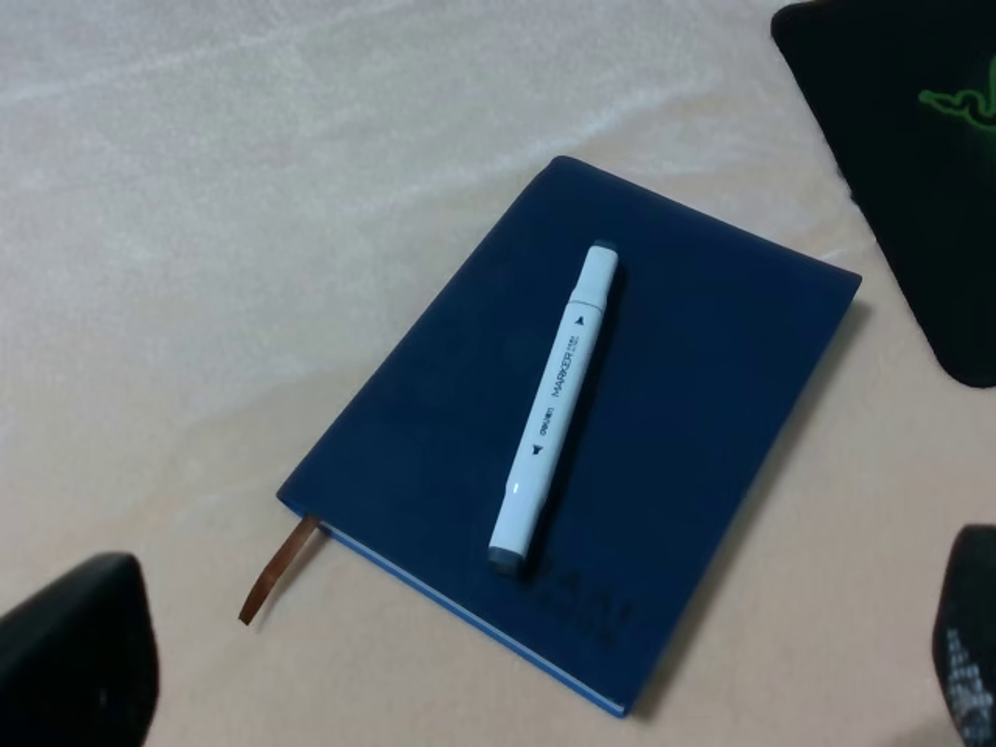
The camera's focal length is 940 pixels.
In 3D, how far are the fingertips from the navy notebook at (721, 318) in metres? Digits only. 0.291
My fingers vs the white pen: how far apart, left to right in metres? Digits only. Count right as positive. +0.008
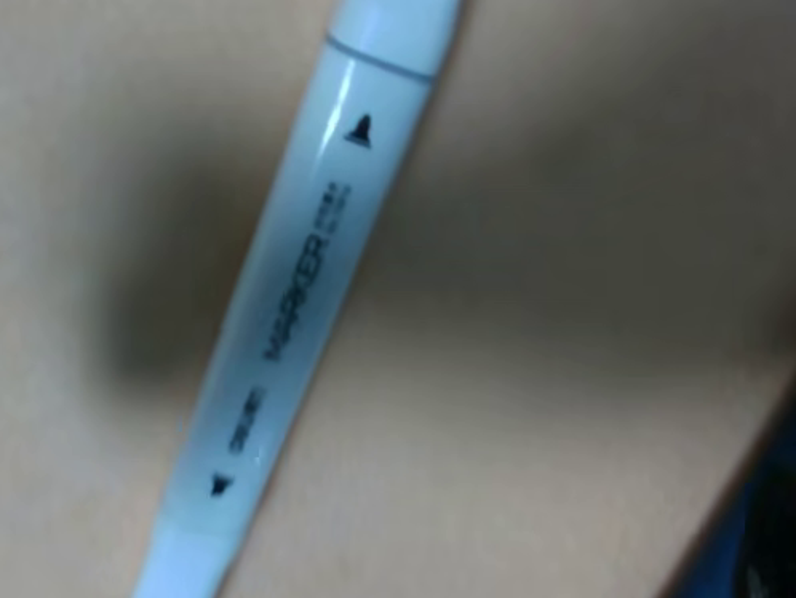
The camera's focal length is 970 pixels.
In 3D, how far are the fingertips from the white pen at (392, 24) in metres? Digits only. 0.069
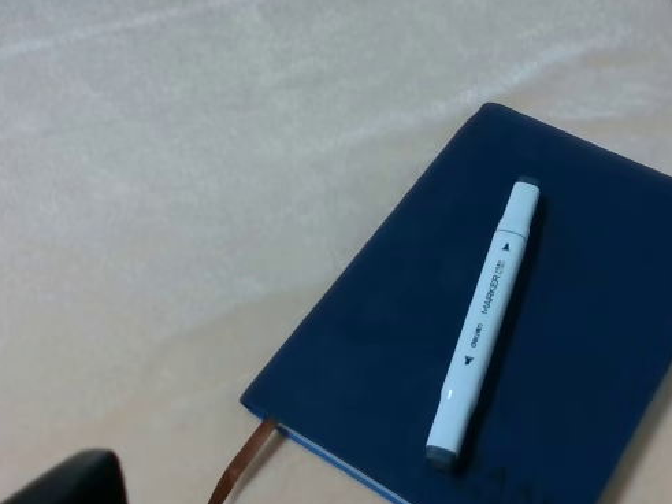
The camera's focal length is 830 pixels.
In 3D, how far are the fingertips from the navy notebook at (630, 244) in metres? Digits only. 0.292
